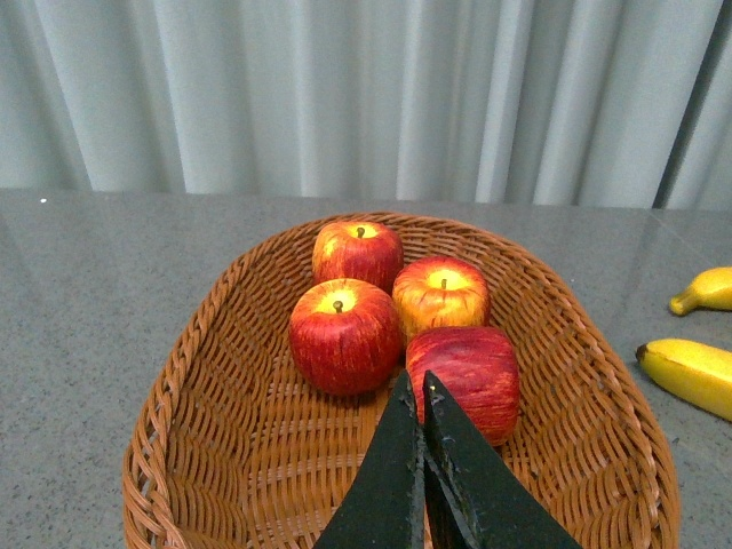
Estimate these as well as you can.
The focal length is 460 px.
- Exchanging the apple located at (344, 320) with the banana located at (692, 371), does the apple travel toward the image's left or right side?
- right
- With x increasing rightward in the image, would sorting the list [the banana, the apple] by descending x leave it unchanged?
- yes
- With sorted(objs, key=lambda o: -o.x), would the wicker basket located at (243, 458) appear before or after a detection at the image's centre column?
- after
